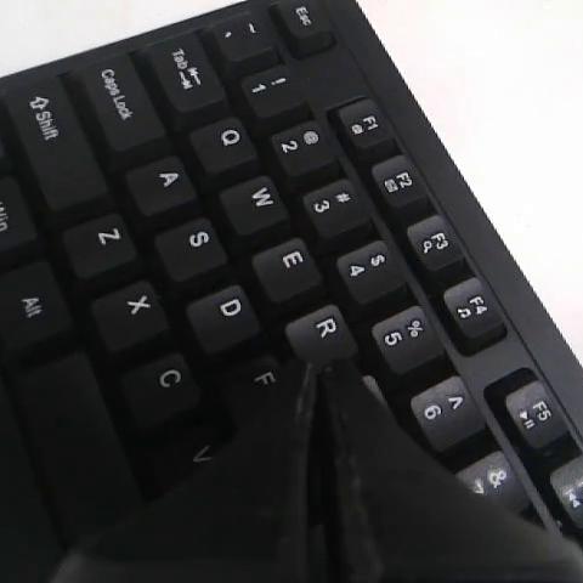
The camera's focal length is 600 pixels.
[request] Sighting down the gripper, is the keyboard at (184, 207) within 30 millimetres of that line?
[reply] no
